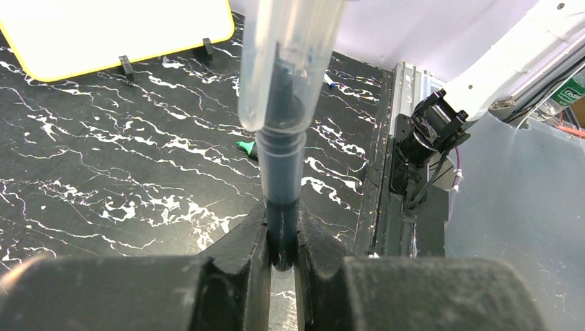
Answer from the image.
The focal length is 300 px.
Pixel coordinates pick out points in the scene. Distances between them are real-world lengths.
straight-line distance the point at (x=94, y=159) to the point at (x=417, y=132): 20.3 inches
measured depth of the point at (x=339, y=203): 19.1 inches
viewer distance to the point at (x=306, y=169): 19.9 inches
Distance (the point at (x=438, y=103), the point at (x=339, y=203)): 8.7 inches
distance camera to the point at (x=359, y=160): 21.5 inches
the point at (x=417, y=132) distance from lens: 20.3 inches
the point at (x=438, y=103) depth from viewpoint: 18.4 inches
